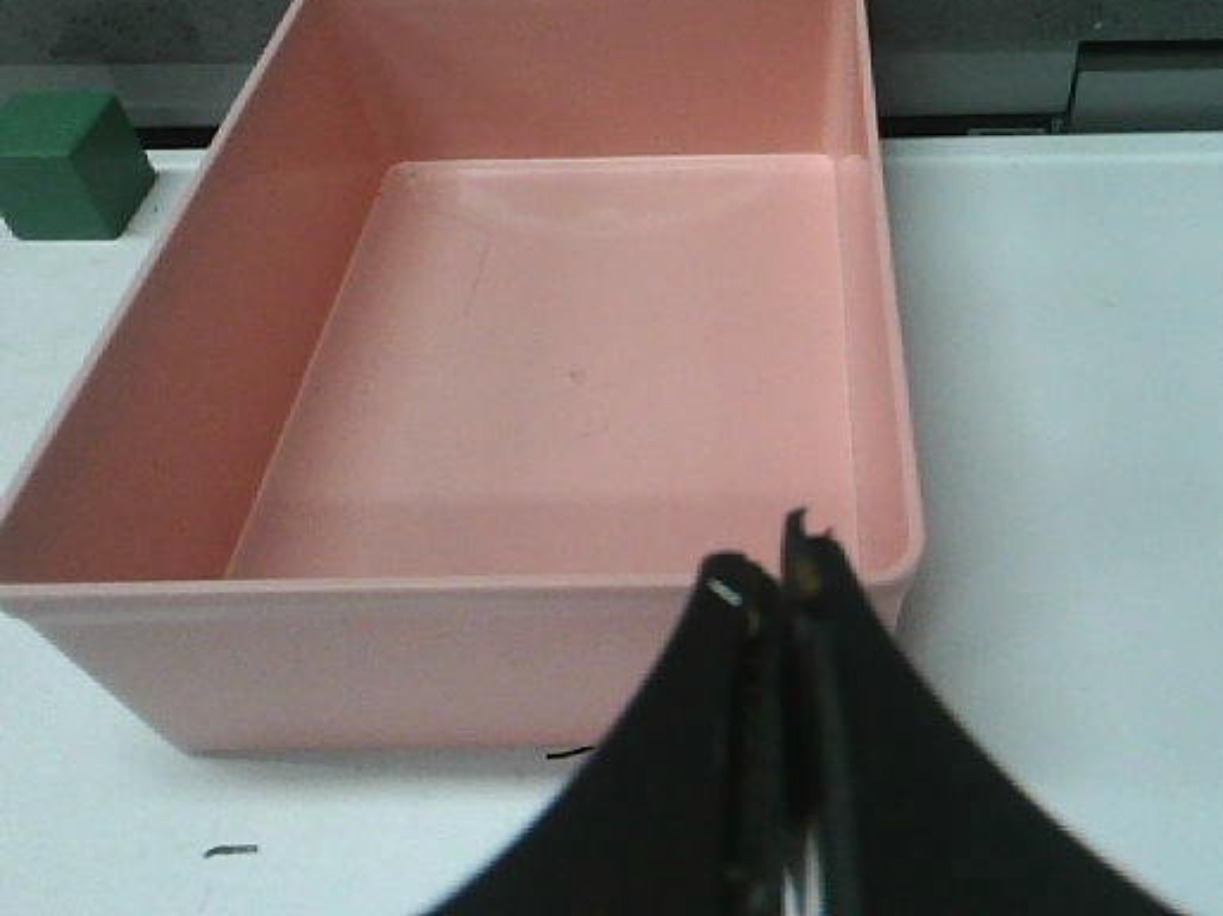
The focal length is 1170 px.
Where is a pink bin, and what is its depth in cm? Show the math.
Position in the image: (498, 664)
Edge pixels: (87, 367), (901, 346)
Apparent size = √((901 - 87)² + (367 - 346)²) = 814 px
True size ≈ 23.7 cm
Depth = focal length · true size / apparent size = 1170 · 23.7 / 814 = 34.1 cm
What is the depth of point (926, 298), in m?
0.50
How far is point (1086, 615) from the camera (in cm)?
39.2
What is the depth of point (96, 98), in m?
0.54
